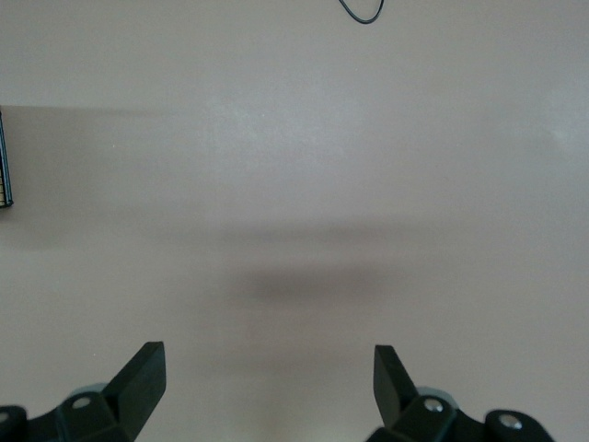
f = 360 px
**Question:** Depth of the spot at pixel <570, 245> from the viewer (centimeters)?
**Answer:** Maybe 58.9 centimeters.

**Question:** For this image, determine the depth of the spot at pixel <574, 178>. Use centimeters.
**Answer:** It's about 57.4 centimeters away.

**Question:** Find the depth of the spot at pixel <270, 407>. Use centimeters.
**Answer:** 61.9 centimeters, roughly.

**Question:** depth of the spot at pixel <247, 40>
Use centimeters.
**Answer:** Around 54.1 centimeters.

